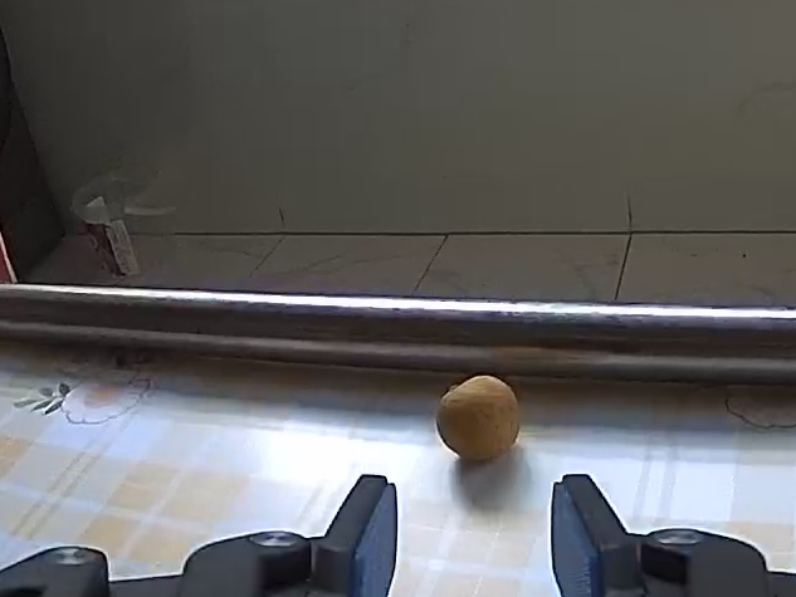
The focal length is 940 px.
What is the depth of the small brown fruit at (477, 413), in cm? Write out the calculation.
Actual size ≈ 2.7 cm
Opposite edges: (477, 376), (477, 460)
Size in pixels = 460 − 376 = 84 px
Distance from the camera = focal length × actual size / size in pixels = 940 × 2.7 / 84 = 30.2 cm
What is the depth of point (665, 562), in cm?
10.1
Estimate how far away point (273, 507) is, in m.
0.300
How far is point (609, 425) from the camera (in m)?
0.310
